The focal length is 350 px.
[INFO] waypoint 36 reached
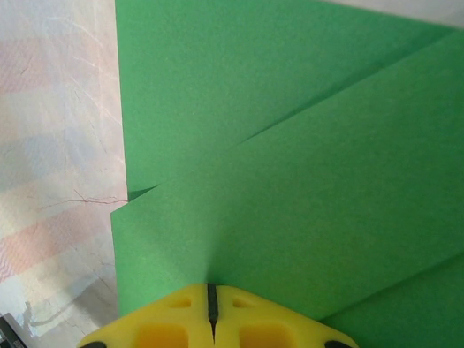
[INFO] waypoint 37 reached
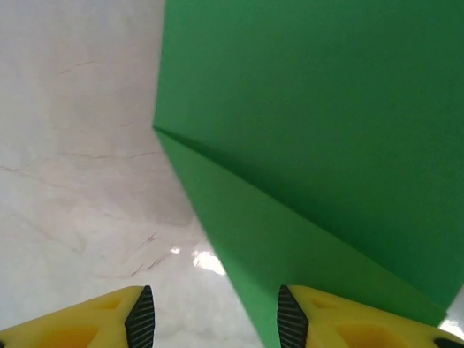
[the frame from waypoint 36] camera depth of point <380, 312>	63 millimeters.
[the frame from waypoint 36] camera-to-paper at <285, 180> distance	66 millimeters.
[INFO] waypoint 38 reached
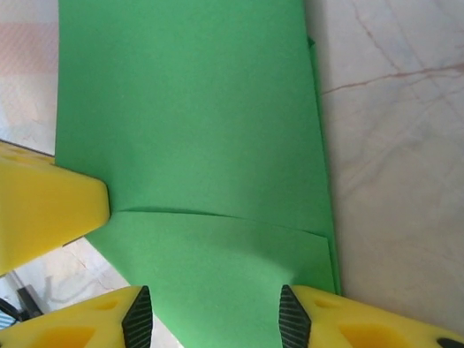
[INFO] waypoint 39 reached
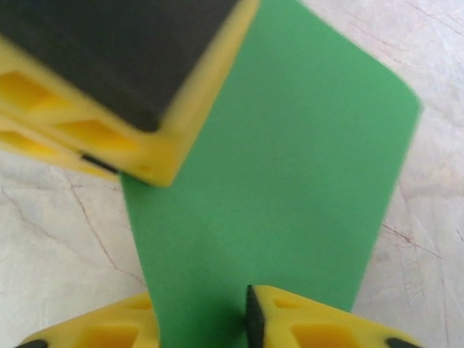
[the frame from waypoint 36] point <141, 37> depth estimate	77 millimeters.
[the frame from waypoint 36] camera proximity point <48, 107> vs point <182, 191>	Point <182, 191>.
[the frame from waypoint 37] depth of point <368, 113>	92 millimeters.
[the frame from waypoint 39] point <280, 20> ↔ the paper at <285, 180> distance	71 millimeters.
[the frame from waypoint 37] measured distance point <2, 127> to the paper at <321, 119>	131 millimeters.
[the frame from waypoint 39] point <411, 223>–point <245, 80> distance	83 millimeters.
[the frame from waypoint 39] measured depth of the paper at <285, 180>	121 millimeters.
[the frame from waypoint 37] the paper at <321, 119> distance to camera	96 millimeters.
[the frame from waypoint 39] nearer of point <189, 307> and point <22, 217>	Point <189, 307>.
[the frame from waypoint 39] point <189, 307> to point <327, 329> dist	33 millimeters.
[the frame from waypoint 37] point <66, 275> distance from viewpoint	146 millimeters.
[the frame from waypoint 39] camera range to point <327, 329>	71 millimeters.
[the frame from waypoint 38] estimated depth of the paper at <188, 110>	103 millimeters.
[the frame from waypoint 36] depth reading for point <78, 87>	104 millimeters.
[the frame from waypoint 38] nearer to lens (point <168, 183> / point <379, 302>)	Point <379, 302>.
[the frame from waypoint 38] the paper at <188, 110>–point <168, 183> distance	28 millimeters.
